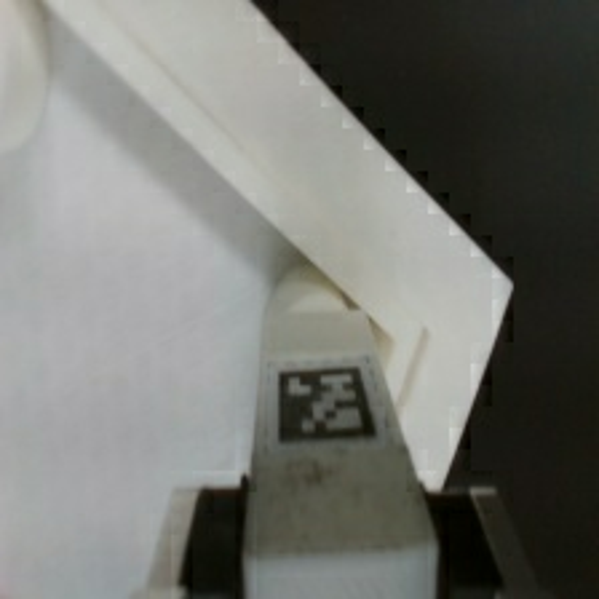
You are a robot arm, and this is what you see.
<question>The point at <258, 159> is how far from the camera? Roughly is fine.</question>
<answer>Approx. 12 centimeters.</answer>
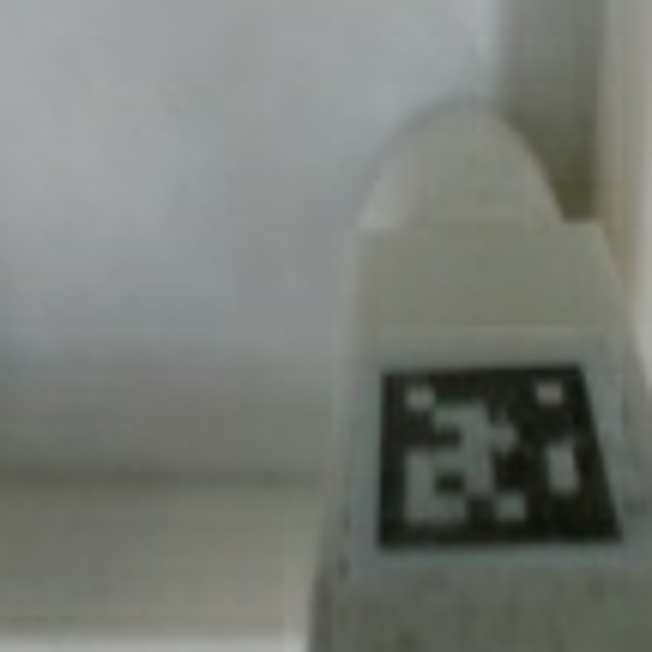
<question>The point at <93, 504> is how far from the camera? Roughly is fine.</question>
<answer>Approx. 15 centimeters.</answer>
